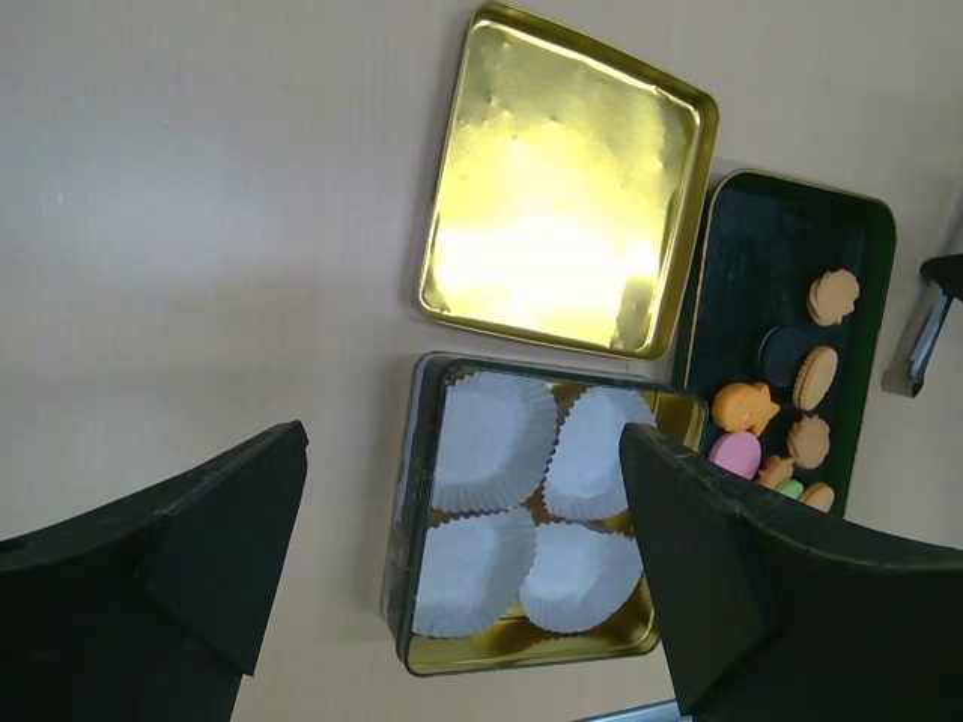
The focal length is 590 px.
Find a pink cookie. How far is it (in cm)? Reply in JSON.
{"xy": [738, 452], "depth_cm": 42.5}
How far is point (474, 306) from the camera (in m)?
0.343
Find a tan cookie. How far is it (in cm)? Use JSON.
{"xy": [817, 372], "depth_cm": 42.2}
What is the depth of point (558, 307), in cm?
36.3
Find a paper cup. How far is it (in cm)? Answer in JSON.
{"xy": [476, 563], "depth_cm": 35.4}
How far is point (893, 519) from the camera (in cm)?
52.5
